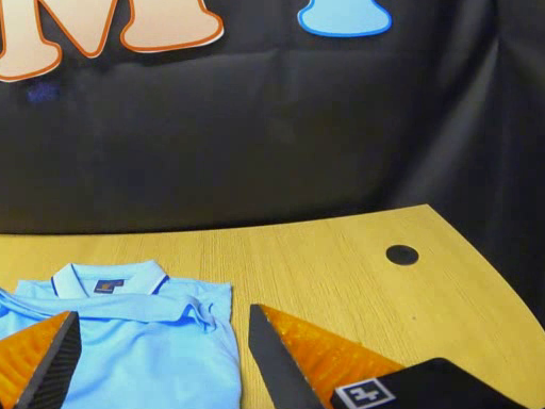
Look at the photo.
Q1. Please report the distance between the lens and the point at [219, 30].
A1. 43.6 centimeters

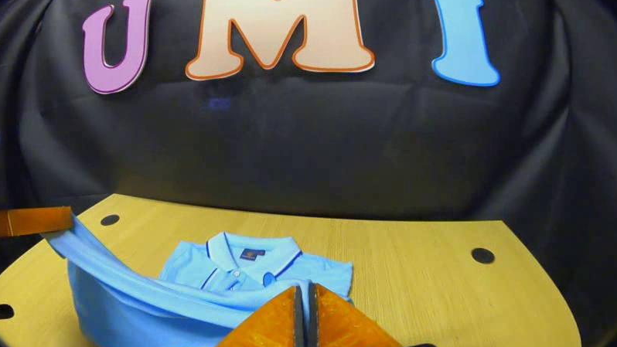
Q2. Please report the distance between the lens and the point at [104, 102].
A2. 42.6 centimeters

